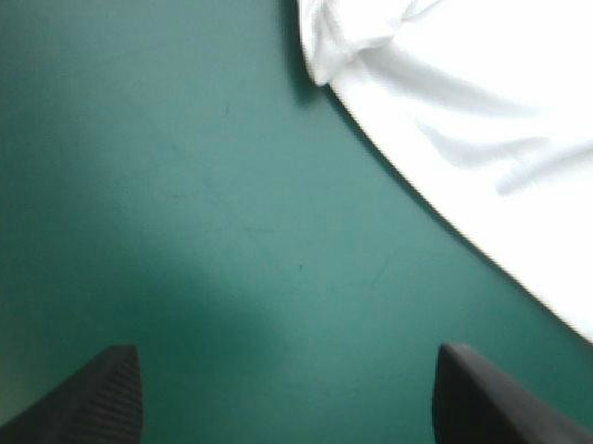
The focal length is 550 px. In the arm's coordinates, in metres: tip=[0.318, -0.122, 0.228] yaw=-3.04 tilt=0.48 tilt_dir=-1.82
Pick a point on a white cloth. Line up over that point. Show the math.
White cloth: at (561, 127)
Spot straight below the gripper: (237, 330)
Gap right in the image ≈ 0.170 m
Gap up in the image ≈ 0.100 m
Image right, in the arm's axes = (cos(yaw), sin(yaw)) = (cos(-3.04), sin(-3.04)) = (-0.995, -0.101)
Image up, in the arm's axes = (-sin(yaw), cos(yaw)) = (0.101, -0.995)
Move = gap right · image right + gap up · image up = 0.170 · (-0.995, -0.101) + 0.100 · (0.101, -0.995) = (-0.159, -0.117) m
New position = tip + move = (0.318, -0.122) + (-0.159, -0.117) = (0.159, -0.239) m
Length of the move = √((-0.159)² + (-0.117)²) = 0.197 m
Lined up to begin with (within 0.02 m)? 0.197 ≥ 0.02, so no
